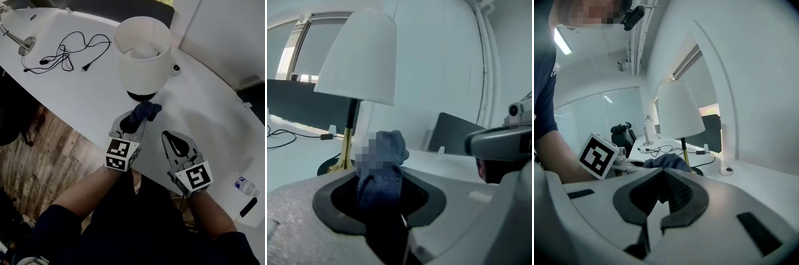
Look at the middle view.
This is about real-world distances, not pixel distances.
The distance from point column 311, row 88 to point column 343, row 59 is 44 centimeters.
Looking through the camera, the lamp located at column 360, row 58 is about 9 centimeters away.
Taking point column 311, row 88 as the reference, point column 423, row 132 is farther away by 36 centimeters.
The range from the camera to point column 368, row 202 is 8 centimeters.
From the viewpoint of this photo, point column 343, row 59 is 9 centimeters away.
As the crow flies, point column 421, row 107 to the lamp located at column 360, row 58 is 55 centimeters.
Point column 319, row 150 has a depth from the camera of 26 centimeters.
Seen from the camera, point column 421, row 107 lies at a depth of 61 centimeters.
